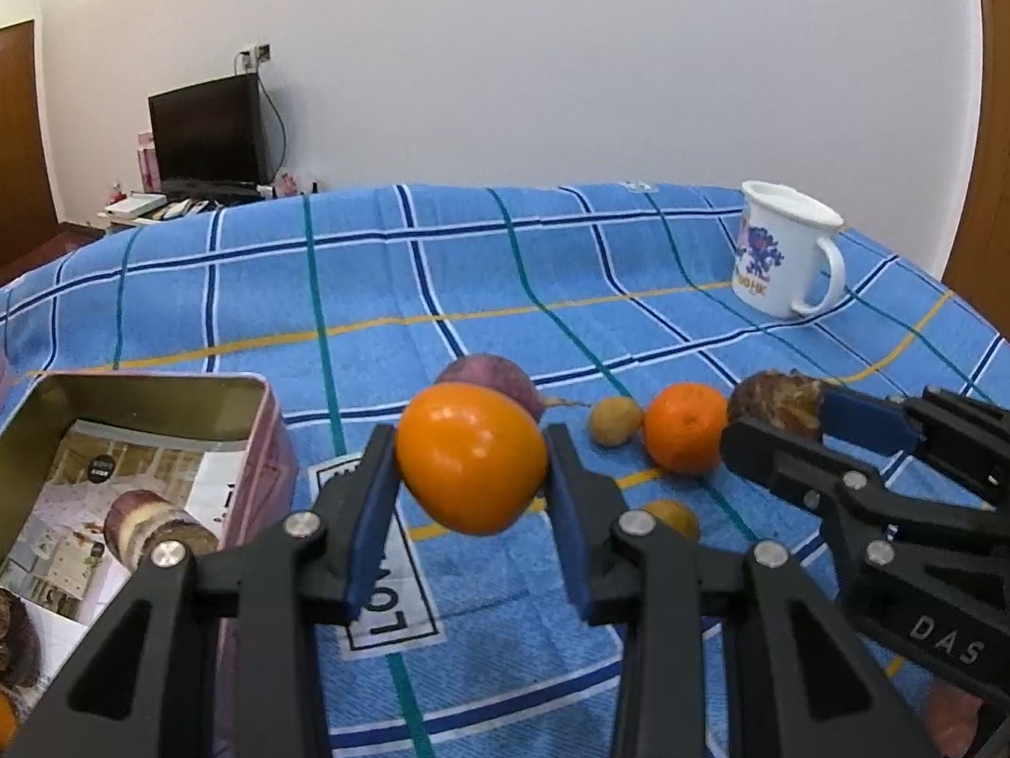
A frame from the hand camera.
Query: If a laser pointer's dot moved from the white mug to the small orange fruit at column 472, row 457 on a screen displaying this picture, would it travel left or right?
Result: Left
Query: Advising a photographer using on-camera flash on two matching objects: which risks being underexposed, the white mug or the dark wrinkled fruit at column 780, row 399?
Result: The white mug
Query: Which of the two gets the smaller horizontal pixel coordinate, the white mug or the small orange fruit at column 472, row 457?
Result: The small orange fruit
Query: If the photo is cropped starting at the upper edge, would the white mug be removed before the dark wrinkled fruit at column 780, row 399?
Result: Yes
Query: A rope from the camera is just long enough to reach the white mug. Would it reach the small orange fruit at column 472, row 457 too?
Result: Yes
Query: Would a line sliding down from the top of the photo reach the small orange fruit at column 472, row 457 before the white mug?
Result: No
